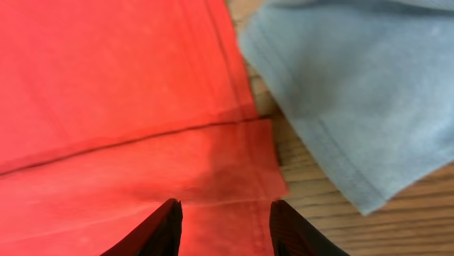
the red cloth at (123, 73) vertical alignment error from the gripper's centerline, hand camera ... 4 cm up.
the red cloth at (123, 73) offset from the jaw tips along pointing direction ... 7 cm.
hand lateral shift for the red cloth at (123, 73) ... 6 cm to the left.
